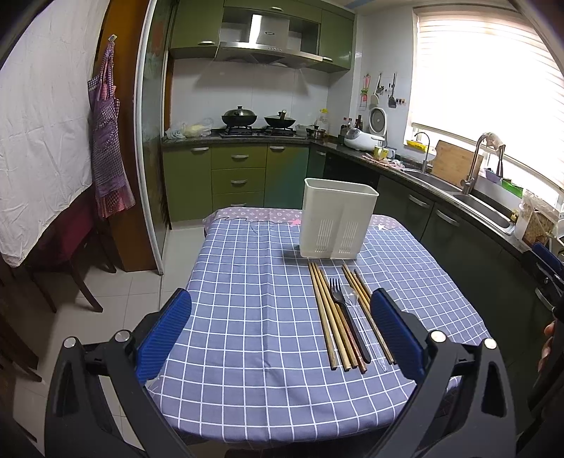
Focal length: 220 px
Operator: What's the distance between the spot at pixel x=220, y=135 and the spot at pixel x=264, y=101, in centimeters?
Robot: About 70.2 cm, straight-line.
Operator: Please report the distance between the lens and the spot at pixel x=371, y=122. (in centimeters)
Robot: Around 169.3 cm.
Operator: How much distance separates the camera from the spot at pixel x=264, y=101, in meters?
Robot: 2.017 m or so.
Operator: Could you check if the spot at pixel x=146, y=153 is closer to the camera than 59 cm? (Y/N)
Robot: N
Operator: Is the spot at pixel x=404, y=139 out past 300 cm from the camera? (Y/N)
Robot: N
